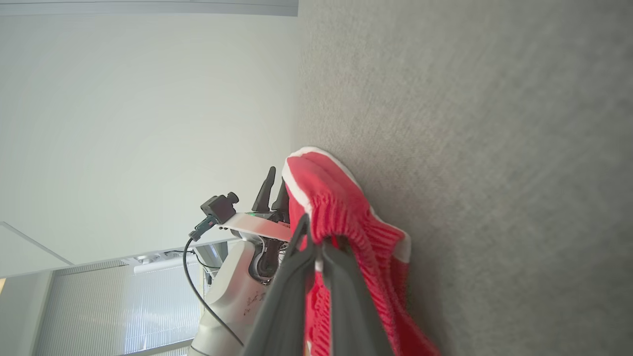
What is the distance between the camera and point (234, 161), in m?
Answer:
0.813 m.
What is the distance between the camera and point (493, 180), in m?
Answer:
0.073 m.
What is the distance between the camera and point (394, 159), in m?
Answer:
0.121 m.
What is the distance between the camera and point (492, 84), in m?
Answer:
0.070 m.
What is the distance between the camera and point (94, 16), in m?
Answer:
0.432 m.
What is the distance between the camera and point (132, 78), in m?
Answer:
0.534 m.
